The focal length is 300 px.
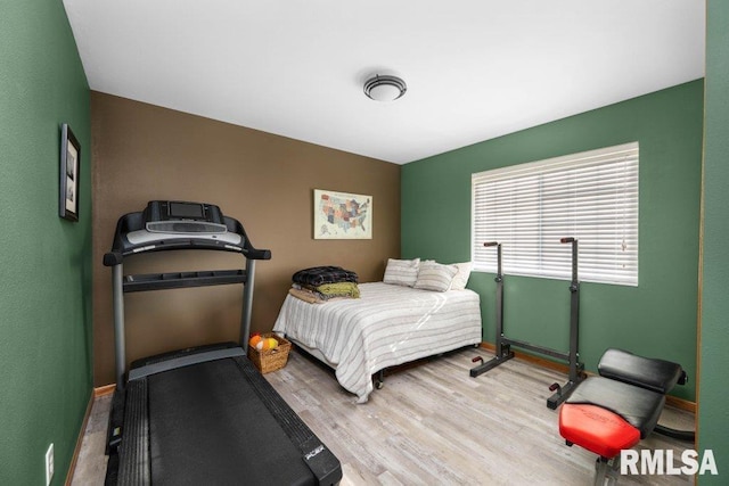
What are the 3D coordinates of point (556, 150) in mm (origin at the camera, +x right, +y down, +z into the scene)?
(1926, -926, 3021)

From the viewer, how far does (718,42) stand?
1.08 metres

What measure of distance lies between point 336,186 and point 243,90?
1.73m

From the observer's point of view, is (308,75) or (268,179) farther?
(268,179)

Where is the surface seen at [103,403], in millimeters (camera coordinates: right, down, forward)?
(-2073, 1274, 2389)

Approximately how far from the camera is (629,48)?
192cm

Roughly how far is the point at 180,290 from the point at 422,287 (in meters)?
2.58

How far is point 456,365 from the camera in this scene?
3.13m

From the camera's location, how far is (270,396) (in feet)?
6.61

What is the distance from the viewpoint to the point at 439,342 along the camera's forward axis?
3.05 metres

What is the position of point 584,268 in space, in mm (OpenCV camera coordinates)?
(2103, 239, 2873)

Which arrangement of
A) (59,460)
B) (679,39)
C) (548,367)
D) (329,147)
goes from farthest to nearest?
1. (329,147)
2. (548,367)
3. (679,39)
4. (59,460)

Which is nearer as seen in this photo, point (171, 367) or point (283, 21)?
point (283, 21)

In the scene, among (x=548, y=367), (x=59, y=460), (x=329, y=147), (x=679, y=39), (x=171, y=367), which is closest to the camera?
(x=59, y=460)

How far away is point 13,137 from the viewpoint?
985 millimetres

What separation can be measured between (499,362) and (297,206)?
284 cm

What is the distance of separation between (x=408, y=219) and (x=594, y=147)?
2.44 meters

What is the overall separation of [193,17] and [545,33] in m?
2.04

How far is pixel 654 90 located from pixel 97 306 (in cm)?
487

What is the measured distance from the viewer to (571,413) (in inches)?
63.3

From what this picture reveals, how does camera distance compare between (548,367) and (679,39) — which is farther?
(548,367)

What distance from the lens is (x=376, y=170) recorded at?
4.50 metres

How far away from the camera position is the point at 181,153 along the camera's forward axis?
2.89 m
